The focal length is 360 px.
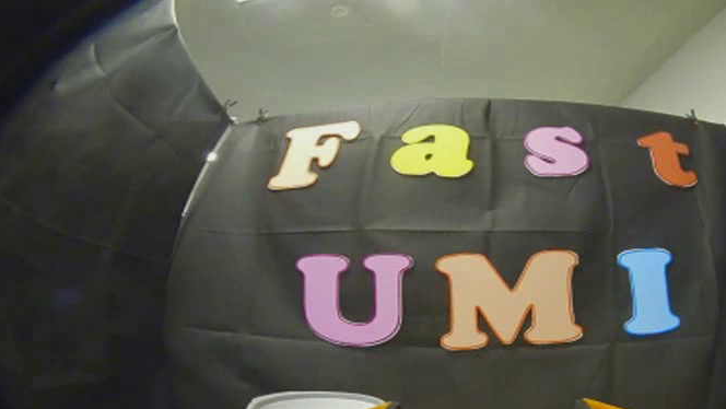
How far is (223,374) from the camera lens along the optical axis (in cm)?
76.3

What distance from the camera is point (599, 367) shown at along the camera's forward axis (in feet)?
1.668

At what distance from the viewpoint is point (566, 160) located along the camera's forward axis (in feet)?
2.477

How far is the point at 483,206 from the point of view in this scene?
75.3cm

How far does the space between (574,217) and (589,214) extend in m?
0.038

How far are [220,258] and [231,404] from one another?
43.0 centimetres

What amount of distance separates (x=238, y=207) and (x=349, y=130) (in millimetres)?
389

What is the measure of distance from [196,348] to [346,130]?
791 mm

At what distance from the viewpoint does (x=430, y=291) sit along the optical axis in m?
0.700

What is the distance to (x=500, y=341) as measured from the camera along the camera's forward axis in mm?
613

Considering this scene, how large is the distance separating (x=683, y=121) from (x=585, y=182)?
0.484m

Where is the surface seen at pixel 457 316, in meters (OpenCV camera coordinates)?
(0.189, 0.264, 0.661)

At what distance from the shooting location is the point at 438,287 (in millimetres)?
698

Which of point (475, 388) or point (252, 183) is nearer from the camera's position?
point (475, 388)

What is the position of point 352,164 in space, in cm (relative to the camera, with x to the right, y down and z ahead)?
(-3.1, -11.8, 91.3)

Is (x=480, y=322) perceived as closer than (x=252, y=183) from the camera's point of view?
Yes

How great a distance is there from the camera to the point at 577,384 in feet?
1.685

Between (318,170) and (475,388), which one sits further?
(318,170)

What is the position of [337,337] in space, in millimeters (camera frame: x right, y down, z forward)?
(-72, 324, 721)

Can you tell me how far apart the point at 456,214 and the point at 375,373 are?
0.440 m

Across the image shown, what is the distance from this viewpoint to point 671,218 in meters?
0.586
